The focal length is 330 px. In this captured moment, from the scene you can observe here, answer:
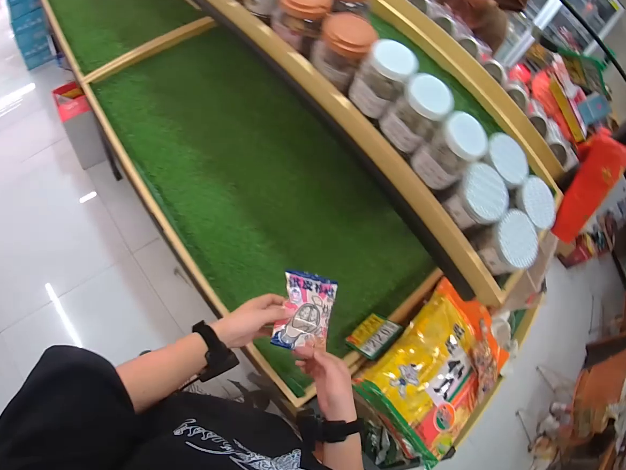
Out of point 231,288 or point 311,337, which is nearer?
point 311,337

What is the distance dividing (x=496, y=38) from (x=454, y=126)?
94.3 centimetres

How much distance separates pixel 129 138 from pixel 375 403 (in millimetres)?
994

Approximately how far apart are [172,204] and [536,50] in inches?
164.60

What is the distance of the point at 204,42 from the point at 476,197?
972 mm

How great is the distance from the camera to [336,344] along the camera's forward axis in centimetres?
86.7

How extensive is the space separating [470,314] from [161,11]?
63.52 inches

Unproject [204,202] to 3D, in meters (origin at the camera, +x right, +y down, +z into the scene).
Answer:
(-0.293, -0.086, 0.855)

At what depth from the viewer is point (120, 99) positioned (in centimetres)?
87.0

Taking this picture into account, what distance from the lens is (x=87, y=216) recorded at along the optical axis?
4.184 feet

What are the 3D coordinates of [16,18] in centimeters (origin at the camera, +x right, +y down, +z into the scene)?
(-169.0, -124.7, 99.4)

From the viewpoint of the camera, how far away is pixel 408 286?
92.5 centimetres

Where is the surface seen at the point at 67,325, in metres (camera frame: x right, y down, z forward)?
(-0.963, 0.409, 1.024)

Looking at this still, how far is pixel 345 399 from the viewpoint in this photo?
1.513ft

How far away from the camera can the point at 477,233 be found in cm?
51.3

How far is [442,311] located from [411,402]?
0.251 metres

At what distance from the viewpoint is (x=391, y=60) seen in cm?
42.7

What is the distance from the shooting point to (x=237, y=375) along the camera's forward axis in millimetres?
1250

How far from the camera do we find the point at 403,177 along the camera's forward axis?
538mm
